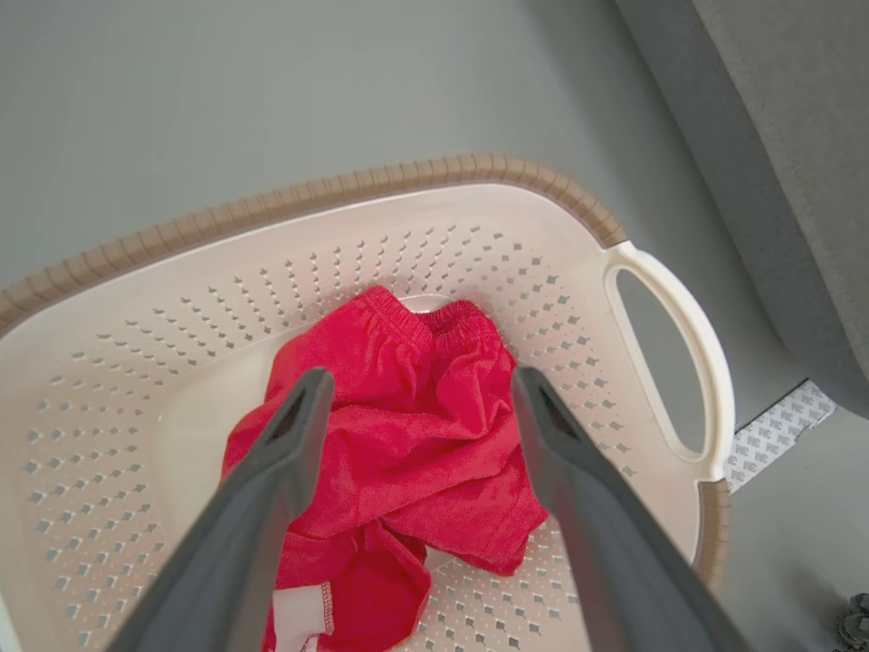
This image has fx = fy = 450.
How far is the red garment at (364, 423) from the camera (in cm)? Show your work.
Actual size ≈ 14.6 cm
Endpoints: (308, 331), (443, 550)
Apparent size = √((443 - 308)² + (550 - 331)²) = 257 px
Depth = focal length × actual size / apparent size = 450 × 14.6 / 257 = 25.6 cm
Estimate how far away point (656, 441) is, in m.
0.214
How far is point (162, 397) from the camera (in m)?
0.292
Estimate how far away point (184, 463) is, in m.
0.292
